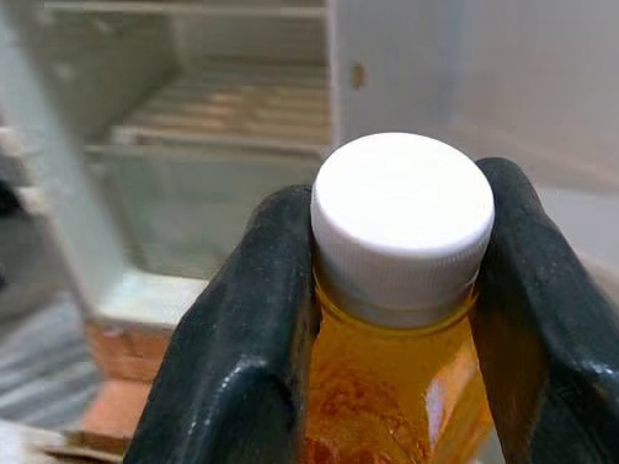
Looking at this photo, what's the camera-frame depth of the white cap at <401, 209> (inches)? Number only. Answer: 2.9
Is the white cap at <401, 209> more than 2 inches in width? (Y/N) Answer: N.
